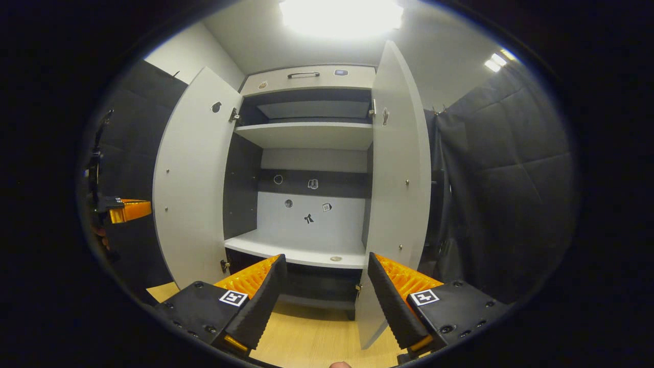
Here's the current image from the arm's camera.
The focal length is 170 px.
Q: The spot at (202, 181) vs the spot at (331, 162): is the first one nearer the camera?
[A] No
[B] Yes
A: B
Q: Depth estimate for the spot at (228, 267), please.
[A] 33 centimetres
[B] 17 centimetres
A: B
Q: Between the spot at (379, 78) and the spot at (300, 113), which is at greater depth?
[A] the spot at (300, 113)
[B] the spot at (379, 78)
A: A
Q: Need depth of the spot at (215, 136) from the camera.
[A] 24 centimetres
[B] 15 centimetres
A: B
